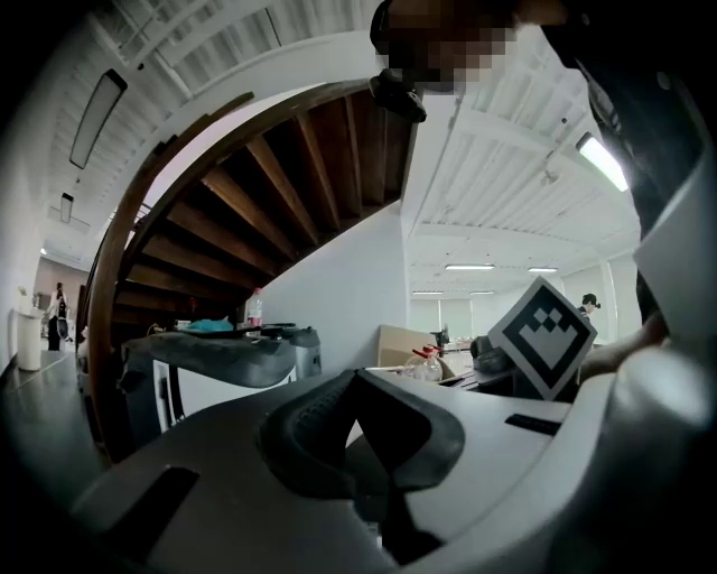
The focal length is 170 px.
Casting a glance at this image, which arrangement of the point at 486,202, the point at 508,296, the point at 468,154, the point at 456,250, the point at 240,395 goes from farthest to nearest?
the point at 508,296, the point at 456,250, the point at 486,202, the point at 468,154, the point at 240,395

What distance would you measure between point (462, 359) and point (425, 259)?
3425 millimetres

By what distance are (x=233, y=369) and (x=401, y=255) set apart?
5.444ft

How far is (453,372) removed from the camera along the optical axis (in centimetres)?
99.8

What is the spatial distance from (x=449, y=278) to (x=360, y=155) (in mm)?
4159

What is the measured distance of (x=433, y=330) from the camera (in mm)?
5488

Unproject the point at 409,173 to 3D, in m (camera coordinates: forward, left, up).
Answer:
(1.233, -0.469, 0.960)

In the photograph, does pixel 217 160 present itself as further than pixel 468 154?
No

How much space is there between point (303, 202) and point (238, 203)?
0.539m

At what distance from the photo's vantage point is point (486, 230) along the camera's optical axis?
7.450 ft

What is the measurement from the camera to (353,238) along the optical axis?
1.725 meters

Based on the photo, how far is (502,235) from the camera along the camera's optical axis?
88.65 inches

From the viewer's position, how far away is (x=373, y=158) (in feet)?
3.693

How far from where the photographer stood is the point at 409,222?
1.974 m

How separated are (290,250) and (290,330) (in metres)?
0.806

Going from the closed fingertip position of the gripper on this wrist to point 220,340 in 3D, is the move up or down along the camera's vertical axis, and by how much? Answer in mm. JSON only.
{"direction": "down", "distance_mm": 128}

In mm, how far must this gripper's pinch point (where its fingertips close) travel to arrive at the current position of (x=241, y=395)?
455

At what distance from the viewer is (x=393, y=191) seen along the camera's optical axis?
165.3 cm

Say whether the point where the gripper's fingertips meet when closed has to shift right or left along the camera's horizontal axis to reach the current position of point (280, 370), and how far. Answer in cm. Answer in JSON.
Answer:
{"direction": "left", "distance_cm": 25.9}

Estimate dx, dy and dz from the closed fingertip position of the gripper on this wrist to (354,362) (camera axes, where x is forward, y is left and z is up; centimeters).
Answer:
(142.4, 0.1, -67.3)

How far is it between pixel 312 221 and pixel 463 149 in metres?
1.545

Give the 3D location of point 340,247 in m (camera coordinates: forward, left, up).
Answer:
(1.714, 0.143, 0.409)

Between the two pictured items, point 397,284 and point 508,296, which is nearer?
point 397,284

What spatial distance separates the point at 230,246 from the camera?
40.97 inches

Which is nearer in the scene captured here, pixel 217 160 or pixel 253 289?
pixel 217 160

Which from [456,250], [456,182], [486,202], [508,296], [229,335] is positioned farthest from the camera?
[508,296]

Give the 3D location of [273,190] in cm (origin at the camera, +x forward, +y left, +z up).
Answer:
(88.2, 48.0, 58.3)
